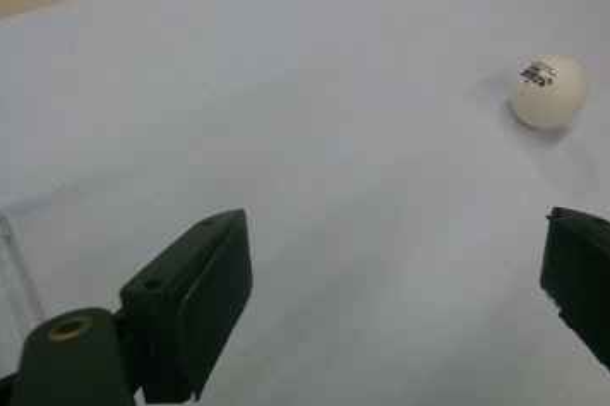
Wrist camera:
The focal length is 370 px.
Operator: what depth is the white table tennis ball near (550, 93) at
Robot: approximately 19 cm
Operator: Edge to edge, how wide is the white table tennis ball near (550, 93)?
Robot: approximately 4 cm
